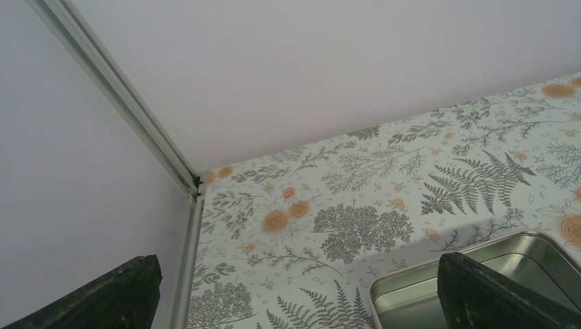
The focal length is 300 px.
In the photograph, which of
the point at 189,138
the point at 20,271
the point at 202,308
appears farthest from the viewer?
the point at 189,138

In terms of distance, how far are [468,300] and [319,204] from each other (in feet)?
1.180

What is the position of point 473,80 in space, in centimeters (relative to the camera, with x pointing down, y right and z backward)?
(-14.0, 30.7, -49.7)

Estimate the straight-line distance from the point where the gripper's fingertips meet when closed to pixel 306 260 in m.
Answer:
0.301

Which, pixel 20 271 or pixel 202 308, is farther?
pixel 202 308

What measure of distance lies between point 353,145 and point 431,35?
0.203 metres

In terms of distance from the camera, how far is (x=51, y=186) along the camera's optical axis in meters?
0.306

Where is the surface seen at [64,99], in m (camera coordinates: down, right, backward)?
(-0.077, -0.271, -0.348)

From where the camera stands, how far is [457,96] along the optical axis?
1.692 ft

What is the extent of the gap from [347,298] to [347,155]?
0.229 metres

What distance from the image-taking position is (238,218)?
18.05 inches

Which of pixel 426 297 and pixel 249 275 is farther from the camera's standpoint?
pixel 249 275

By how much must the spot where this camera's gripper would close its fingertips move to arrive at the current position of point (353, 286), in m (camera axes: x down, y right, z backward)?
(0.109, 0.070, -0.248)

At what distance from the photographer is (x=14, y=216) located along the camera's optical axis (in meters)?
0.264

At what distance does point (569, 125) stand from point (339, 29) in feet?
1.167

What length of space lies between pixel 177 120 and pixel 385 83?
1.153 feet

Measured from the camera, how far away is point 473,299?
3.01 inches

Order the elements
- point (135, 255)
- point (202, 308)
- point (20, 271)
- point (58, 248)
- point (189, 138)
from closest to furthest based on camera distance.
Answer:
point (20, 271) < point (58, 248) < point (202, 308) < point (135, 255) < point (189, 138)

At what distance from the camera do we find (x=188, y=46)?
420 millimetres

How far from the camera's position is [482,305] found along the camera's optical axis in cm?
7.4

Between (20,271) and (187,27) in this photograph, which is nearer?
(20,271)

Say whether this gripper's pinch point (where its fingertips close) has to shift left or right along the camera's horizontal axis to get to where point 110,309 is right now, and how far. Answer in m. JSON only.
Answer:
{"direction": "left", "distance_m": 0.045}

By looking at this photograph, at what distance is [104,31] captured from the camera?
1.296ft

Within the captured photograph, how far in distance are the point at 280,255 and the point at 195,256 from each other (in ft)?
0.441

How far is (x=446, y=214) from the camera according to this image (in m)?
0.375

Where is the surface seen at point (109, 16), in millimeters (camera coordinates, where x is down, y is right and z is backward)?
(-193, -238, -385)

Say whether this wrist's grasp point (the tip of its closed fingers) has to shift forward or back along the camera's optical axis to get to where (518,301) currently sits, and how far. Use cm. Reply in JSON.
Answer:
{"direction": "back", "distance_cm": 3.2}
